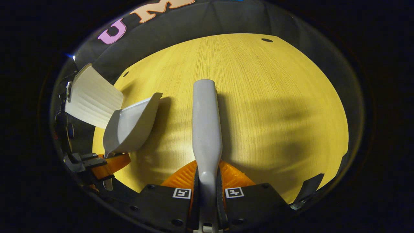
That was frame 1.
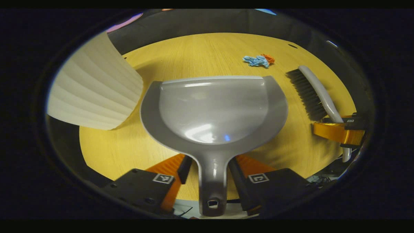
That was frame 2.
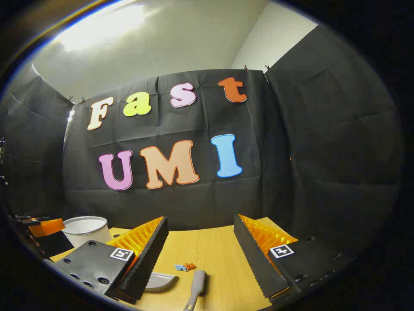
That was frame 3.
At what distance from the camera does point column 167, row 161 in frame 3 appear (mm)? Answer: roughly 769mm
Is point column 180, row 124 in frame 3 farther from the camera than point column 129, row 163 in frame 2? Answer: yes
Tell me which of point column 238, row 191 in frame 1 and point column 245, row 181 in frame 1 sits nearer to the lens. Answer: point column 238, row 191 in frame 1
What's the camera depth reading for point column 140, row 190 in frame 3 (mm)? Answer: roughly 733mm
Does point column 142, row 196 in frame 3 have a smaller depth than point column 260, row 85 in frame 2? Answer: no
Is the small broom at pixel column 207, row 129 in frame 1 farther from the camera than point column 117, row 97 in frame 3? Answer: no
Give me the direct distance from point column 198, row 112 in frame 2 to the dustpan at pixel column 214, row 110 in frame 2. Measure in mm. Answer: roughly 23mm
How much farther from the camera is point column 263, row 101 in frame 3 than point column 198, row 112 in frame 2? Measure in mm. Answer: 773mm
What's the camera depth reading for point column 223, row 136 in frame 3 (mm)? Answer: roughly 826mm
